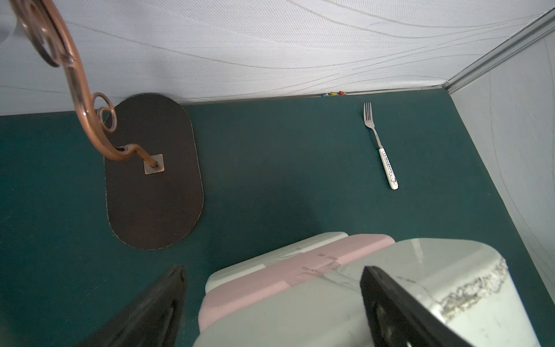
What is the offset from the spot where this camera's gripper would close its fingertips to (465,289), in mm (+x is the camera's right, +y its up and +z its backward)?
(100, -8, -6)

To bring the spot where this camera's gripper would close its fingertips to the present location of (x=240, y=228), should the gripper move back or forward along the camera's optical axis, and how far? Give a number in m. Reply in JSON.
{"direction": "forward", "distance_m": 0.206}

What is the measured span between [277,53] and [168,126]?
0.199 metres

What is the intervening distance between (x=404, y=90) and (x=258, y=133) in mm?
402

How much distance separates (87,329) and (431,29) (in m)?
0.648

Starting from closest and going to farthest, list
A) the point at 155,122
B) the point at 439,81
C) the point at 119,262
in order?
the point at 119,262 → the point at 155,122 → the point at 439,81

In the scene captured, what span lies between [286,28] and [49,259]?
41.0cm

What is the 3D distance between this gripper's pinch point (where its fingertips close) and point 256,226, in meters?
0.217

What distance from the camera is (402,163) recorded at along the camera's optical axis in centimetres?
41.4

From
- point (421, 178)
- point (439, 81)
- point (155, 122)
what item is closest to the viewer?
point (155, 122)

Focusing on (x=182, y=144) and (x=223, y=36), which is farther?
(x=182, y=144)

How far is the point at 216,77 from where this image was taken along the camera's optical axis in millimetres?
314

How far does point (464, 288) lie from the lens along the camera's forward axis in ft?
0.334

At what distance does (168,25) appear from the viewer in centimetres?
22.4

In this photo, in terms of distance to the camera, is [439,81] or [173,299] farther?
[439,81]

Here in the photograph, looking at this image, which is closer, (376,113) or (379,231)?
(379,231)

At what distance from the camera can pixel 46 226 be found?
0.806 ft

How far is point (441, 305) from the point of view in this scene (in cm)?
9.6

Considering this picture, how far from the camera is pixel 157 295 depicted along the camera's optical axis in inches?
2.98

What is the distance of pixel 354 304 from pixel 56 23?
22.4 centimetres

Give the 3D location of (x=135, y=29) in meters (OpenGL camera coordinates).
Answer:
(-0.157, 0.148, -0.218)

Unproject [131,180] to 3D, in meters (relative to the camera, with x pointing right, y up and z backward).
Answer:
(-0.199, -0.014, -0.269)

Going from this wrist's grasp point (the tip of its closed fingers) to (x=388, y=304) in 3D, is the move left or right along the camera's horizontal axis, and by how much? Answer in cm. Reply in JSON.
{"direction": "right", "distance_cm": 4.5}

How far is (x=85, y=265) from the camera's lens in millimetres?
244

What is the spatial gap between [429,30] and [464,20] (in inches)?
2.48

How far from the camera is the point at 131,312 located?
0.218 ft

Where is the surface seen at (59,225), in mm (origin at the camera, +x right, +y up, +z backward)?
(-277, -67, -249)
